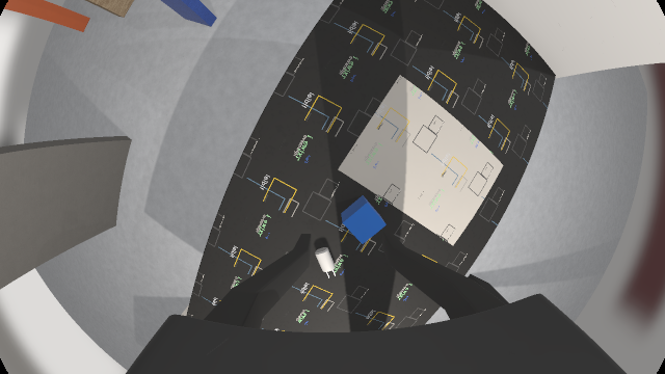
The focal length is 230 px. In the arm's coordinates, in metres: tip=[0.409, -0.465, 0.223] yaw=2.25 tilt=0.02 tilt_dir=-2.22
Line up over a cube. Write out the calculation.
Cube: pixel (362, 219)
Where the gripper would land: (335, 173)
Offset right in the picture ≈ 0.042 m
Offset up in the picture ≈ -0.069 m
Picture right, in the arm's axes = (cos(yaw), sin(yaw)) = (cos(2.25), sin(2.25)) = (-0.628, 0.778)
Picture up, in the arm's axes = (-sin(yaw), cos(yaw)) = (-0.778, -0.628)
Move = offset right * picture right + offset up * picture up = 0.042 * (-0.628, 0.778) + (-0.069) * (-0.778, -0.628) = (0.027, 0.076) m
Goal = tip + move = (0.409, -0.465) + (0.027, 0.076) = (0.436, -0.389) m
Distance to move = sqrt(0.027^2 + 0.076^2) = 0.081 m
Lined up before moving (within 0.02 m)? 0.081 >= 0.02, so no
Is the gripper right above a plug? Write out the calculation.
Plug: pixel (325, 260)
Where the gripper would land: (335, 173)
Offset right in the picture ≈ -0.018 m
Offset up in the picture ≈ -0.160 m
Picture right, in the arm's axes = (cos(yaw), sin(yaw)) = (cos(2.25), sin(2.25)) = (-0.628, 0.778)
Picture up, in the arm's axes = (-sin(yaw), cos(yaw)) = (-0.778, -0.628)
Move = offset right * picture right + offset up * picture up = -0.018 * (-0.628, 0.778) + (-0.160) * (-0.778, -0.628) = (0.136, 0.086) m
Goal = tip + move = (0.409, -0.465) + (0.136, 0.086) = (0.545, -0.379) m
Distance to move = sqrt(0.136^2 + 0.086^2) = 0.161 m
Lined up (within 0.02 m)? 0.161 >= 0.02, so no
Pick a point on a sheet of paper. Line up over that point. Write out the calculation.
Sheet of paper: pixel (423, 161)
Where the gripper would land: (335, 173)
Offset right in the picture ≈ 0.164 m
Offset up in the picture ≈ 0.025 m
Picture right, in the arm's axes = (cos(yaw), sin(yaw)) = (cos(2.25), sin(2.25)) = (-0.628, 0.778)
Picture up, in the arm's axes = (-sin(yaw), cos(yaw)) = (-0.778, -0.628)
Move = offset right * picture right + offset up * picture up = 0.164 * (-0.628, 0.778) + 0.025 * (-0.778, -0.628) = (-0.122, 0.112) m
Goal = tip + move = (0.409, -0.465) + (-0.122, 0.112) = (0.287, -0.353) m
Distance to move = sqrt((-0.122)^2 + 0.112^2) = 0.166 m
Lined up before moving (within 0.02 m)? 0.166 >= 0.02, so no
